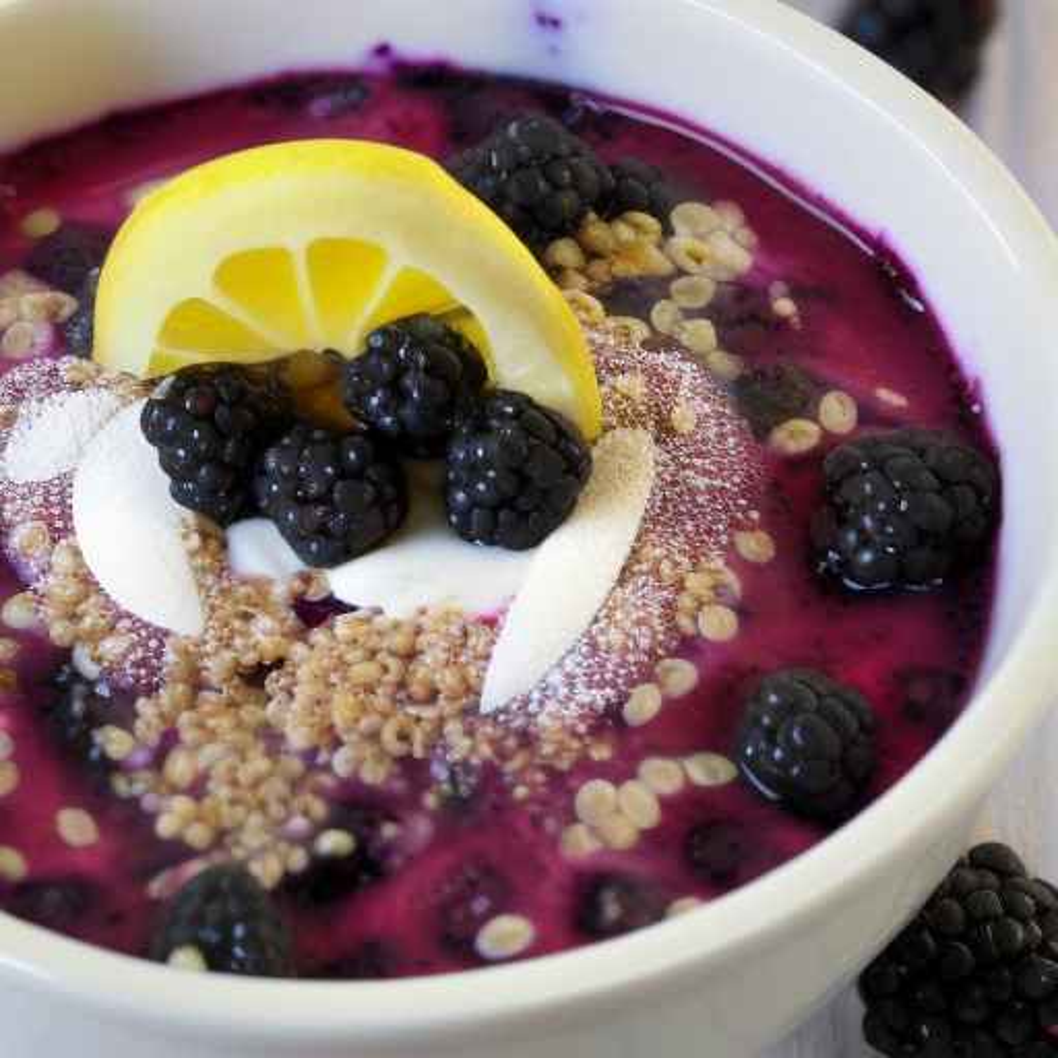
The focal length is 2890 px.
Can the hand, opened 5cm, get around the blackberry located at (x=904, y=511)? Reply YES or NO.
YES

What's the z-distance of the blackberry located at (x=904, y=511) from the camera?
About 36cm

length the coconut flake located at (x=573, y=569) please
About 4cm

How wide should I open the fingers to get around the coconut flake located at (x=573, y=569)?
About 1cm

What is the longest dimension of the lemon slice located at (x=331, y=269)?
About 5cm

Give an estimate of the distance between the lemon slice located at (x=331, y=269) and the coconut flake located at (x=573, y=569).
About 5cm

